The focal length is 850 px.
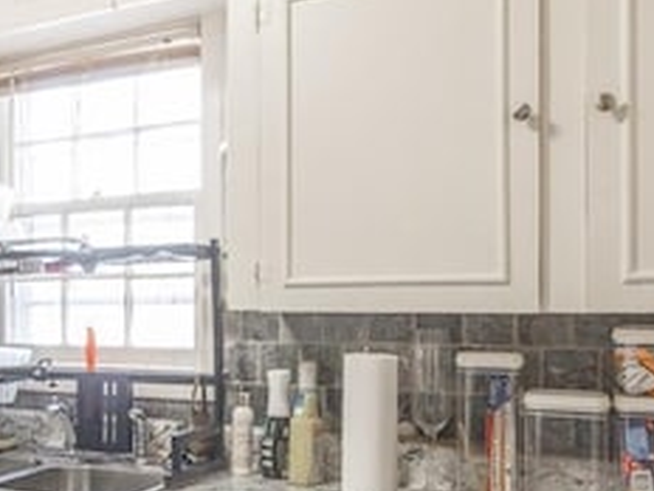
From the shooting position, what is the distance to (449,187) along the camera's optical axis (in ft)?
5.61

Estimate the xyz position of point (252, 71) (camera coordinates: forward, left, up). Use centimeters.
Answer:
(186, 17, 37)

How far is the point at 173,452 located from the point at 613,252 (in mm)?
901

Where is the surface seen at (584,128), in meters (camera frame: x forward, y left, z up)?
(1.66, -0.42, 0.20)

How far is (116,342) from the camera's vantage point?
2342 millimetres

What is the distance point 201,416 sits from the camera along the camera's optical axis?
79.4 inches

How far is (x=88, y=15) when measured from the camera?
201cm

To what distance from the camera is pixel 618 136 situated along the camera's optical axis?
164 cm

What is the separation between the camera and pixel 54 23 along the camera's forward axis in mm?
2045

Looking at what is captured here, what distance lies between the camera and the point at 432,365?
1930 mm

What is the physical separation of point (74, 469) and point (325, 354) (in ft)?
2.21

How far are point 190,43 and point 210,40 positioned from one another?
0.06 meters

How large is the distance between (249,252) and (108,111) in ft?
2.76

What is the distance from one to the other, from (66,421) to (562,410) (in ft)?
3.97

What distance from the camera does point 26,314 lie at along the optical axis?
248 cm

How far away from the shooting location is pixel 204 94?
2.28 metres

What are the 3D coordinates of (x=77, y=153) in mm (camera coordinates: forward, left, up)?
(2453, 745, 277)

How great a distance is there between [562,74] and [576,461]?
73 centimetres
